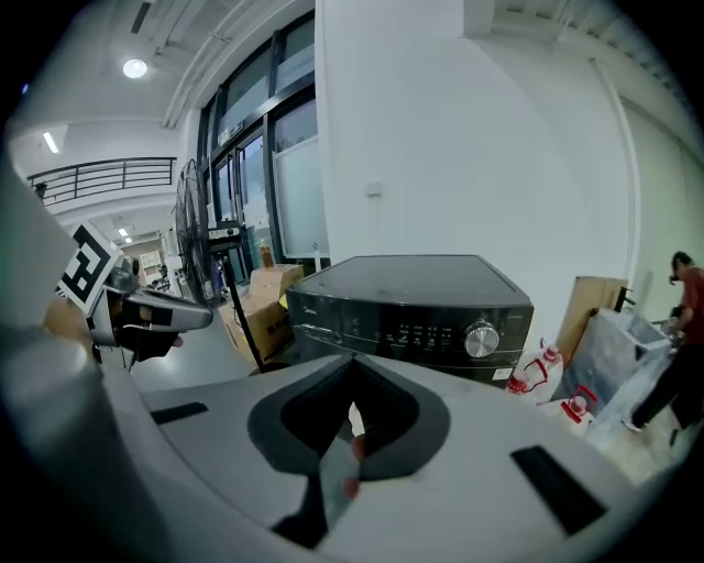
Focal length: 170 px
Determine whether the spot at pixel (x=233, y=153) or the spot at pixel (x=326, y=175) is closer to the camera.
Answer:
spot at pixel (x=326, y=175)
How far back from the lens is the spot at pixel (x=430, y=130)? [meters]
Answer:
0.712
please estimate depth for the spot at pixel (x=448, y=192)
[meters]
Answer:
0.791
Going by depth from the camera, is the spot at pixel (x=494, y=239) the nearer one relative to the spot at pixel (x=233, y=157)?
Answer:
Yes.
